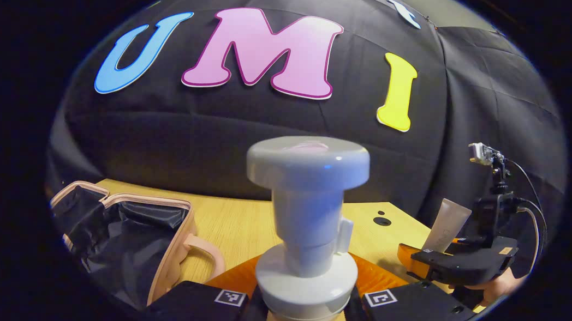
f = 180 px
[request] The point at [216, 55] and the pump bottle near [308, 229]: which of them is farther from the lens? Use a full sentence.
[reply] Comparing the point at [216, 55] with the pump bottle near [308, 229], the object at greater depth is the point at [216, 55].
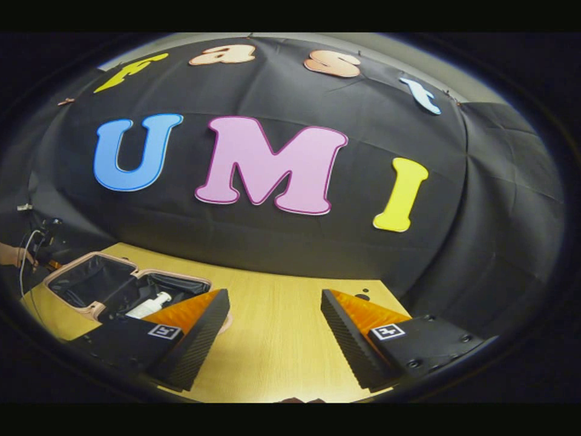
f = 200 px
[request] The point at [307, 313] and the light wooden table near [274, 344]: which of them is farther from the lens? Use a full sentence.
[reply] Comparing the point at [307, 313] with the light wooden table near [274, 344], the object at greater depth is the point at [307, 313].
